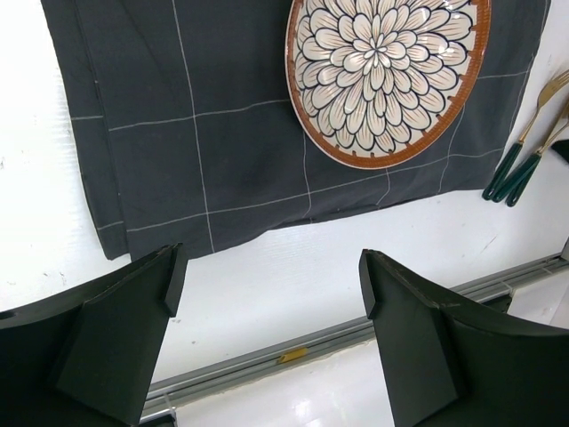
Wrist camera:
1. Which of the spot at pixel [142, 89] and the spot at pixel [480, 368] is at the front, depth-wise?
spot at pixel [480, 368]
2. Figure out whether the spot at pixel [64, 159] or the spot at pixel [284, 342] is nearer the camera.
spot at pixel [64, 159]
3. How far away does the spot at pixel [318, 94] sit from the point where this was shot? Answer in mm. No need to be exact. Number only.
308
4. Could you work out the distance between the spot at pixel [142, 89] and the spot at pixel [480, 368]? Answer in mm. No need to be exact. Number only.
269
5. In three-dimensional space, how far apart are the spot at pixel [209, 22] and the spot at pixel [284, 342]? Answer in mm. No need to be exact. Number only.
374
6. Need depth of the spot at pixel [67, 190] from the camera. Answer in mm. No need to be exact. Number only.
272
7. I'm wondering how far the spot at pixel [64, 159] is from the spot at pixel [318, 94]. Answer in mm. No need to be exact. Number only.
212
